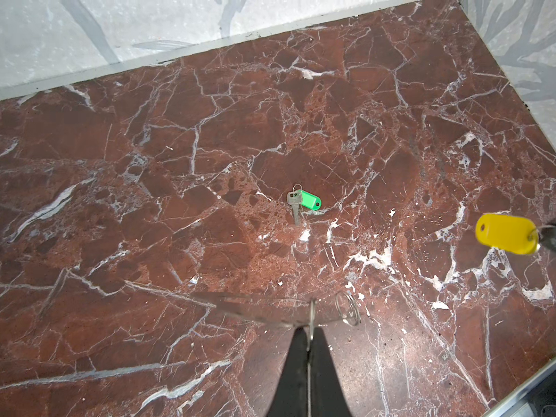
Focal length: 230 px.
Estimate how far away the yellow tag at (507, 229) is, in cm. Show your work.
True size: about 2.2 cm
Endpoints: (504, 250), (510, 216)
Size in the image = sqrt((510 - 504)^2 + (250 - 216)^2) = 35 px
Depth = focal length * true size / size in the image = 230 * 2.2 / 35 = 14.5 cm
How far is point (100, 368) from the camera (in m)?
0.301
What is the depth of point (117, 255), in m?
0.334
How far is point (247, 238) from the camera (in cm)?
36.5
